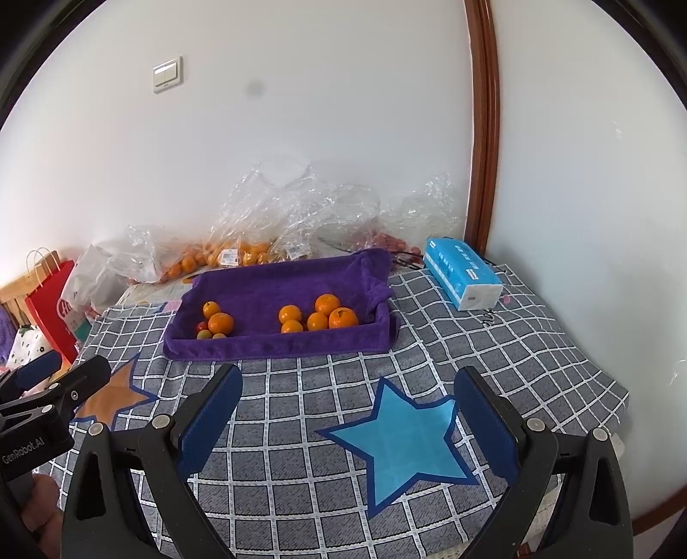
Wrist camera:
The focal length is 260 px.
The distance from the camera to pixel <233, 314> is 16.7 inches.
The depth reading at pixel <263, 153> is 21.1 inches.
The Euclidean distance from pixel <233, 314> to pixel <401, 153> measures 20.5 inches.
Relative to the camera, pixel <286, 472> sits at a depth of 8.4 inches.
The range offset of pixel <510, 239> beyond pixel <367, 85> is 3.5 inches.
